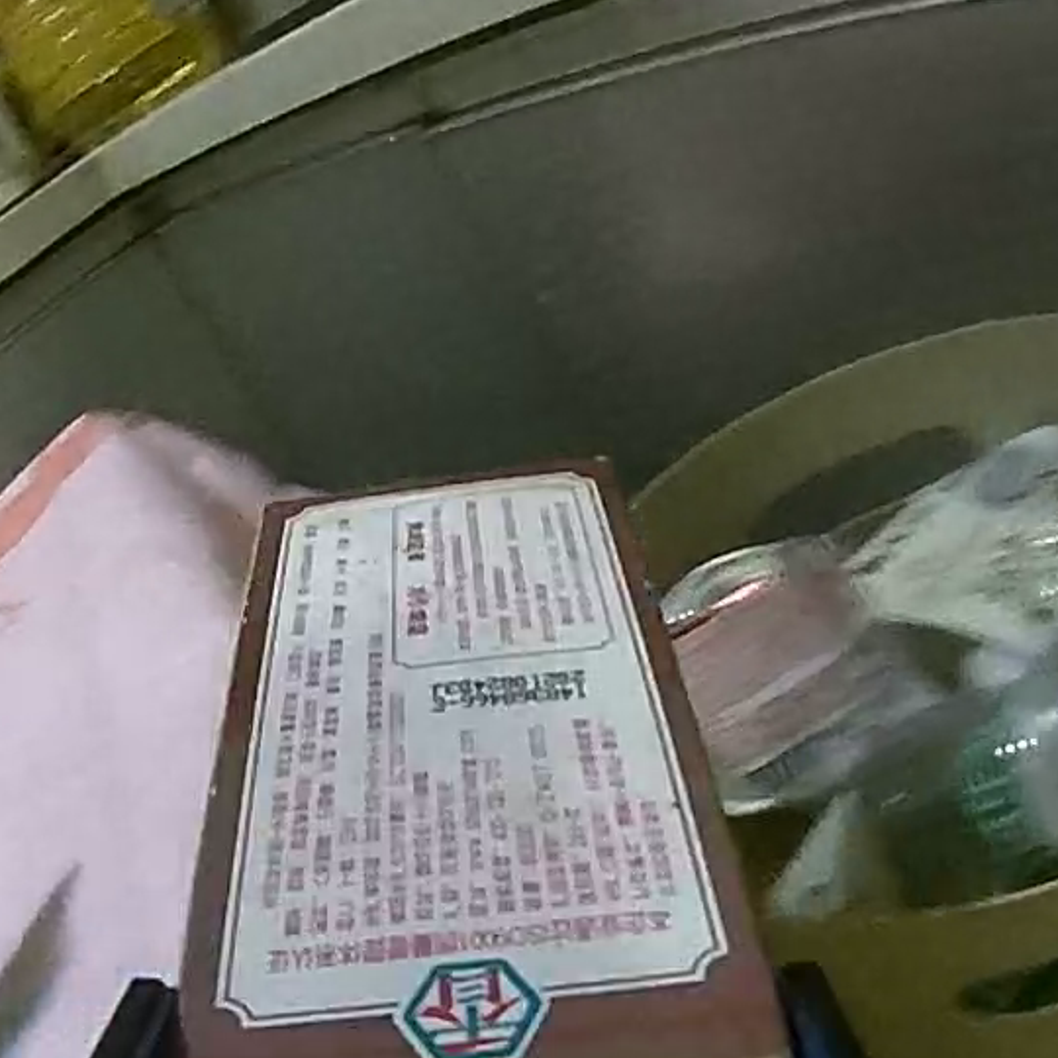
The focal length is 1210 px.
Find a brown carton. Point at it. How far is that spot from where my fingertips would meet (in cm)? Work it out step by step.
Where the fingertips would meet: pixel (482, 1036), depth ~ 12.9 cm
Brown carton: pixel (477, 980), depth ~ 11.1 cm
Ahead = object depth - fingertip depth = 11.1 - 12.9 = -1.8 cm
Right of the fingertips ~ -0.1 cm
Down from the fingertips ~ -1.1 cm
Total distance = sqrt(ahead**2 + right**2 + down**2) = sqrt((-1.8)**2 + (-0.1)**2 + (-1.1)**2) = 2.1 cm
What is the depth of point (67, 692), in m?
0.359
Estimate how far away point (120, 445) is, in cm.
50.7
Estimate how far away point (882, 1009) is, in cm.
20.9
